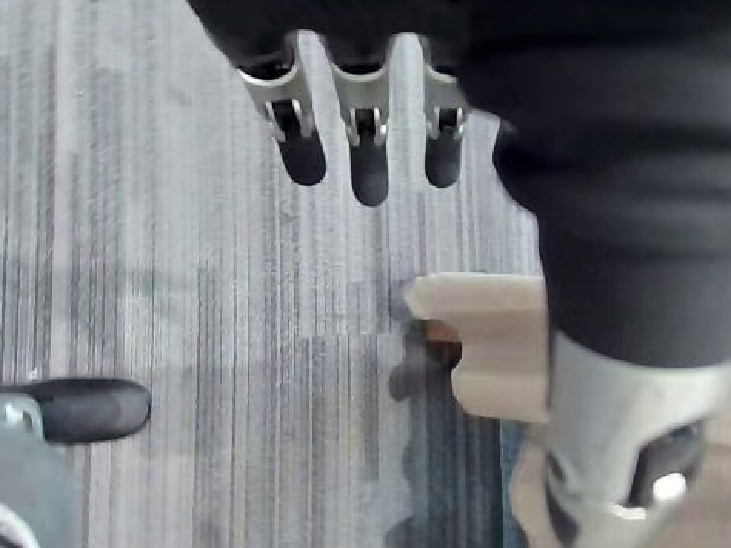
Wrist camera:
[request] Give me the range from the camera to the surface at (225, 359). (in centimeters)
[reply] Approximately 60.2 cm
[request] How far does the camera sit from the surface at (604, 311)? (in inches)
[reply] Approximately 2.5 in
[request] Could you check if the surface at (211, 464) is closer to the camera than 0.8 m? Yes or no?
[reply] Yes
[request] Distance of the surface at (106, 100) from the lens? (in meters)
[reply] Approximately 0.560 m
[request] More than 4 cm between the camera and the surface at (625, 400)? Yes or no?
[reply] Yes
